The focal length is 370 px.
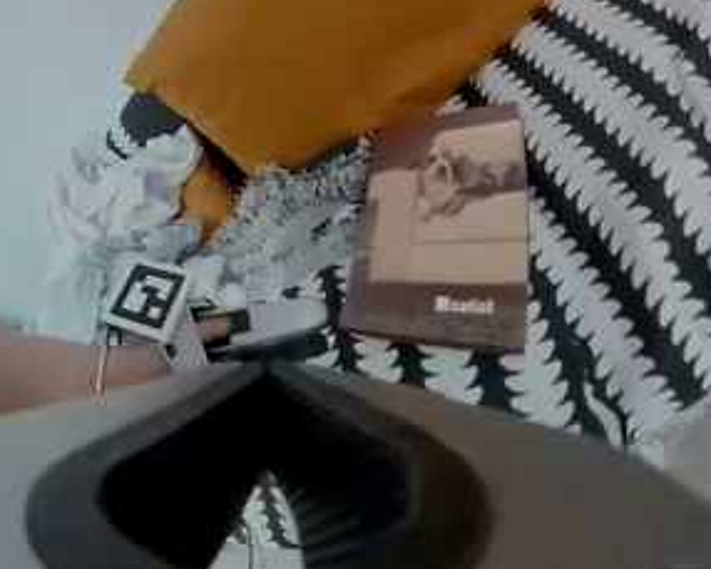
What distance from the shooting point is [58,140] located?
0.540 m

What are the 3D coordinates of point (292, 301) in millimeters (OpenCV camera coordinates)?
(-51, 15, 313)

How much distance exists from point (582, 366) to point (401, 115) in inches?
11.97

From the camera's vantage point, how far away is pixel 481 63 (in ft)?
1.255

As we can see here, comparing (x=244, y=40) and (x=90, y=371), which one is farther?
(x=244, y=40)

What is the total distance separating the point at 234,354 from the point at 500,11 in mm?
441

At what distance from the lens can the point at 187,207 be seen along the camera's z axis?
532 millimetres

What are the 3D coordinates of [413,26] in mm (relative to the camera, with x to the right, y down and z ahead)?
(73, -266, 341)

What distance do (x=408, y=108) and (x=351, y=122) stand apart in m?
0.068

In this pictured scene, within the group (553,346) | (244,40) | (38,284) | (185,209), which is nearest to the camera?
(553,346)

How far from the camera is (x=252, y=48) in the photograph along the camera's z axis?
0.354 m

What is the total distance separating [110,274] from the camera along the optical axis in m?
0.479

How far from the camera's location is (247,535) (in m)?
0.401

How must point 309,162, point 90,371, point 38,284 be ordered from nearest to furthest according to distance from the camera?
1. point 90,371
2. point 309,162
3. point 38,284

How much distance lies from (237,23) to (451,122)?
262 mm

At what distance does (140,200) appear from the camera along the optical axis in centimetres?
48.7

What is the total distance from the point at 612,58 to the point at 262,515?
1.888ft

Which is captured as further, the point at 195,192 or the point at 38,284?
the point at 38,284

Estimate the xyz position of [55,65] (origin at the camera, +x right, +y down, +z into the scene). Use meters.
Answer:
(-0.490, -0.342, 0.423)

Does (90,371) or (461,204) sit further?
(461,204)

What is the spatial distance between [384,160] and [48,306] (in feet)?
1.749

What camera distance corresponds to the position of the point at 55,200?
513mm

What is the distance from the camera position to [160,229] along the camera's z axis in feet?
1.662
